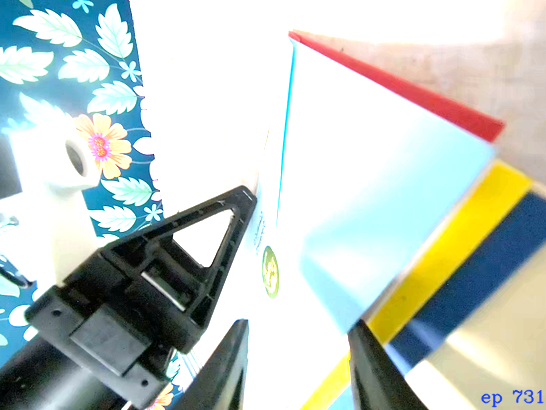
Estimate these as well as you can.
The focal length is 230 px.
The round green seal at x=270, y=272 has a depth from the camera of 163 mm.
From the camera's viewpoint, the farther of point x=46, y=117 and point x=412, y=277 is point x=46, y=117.
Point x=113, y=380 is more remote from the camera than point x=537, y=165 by 42 mm.
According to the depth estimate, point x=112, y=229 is 458 mm from the camera.
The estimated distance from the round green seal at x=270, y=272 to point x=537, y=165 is 140 mm.
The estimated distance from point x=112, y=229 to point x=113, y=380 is 429 mm.
